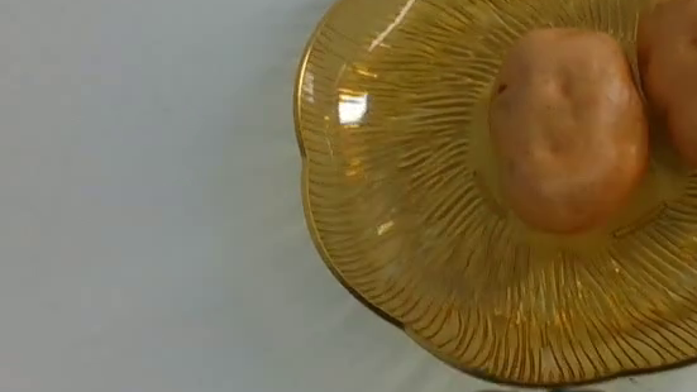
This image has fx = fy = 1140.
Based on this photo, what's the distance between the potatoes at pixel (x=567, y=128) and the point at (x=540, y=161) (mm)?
About 17 mm
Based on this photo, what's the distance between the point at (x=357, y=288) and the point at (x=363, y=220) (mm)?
About 40 mm
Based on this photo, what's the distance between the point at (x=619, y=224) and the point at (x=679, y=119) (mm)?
About 60 mm
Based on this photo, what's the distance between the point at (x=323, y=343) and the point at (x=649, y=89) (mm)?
About 182 mm
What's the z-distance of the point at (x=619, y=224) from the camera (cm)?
About 49.0 cm
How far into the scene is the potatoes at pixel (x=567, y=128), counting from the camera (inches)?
About 17.5 in
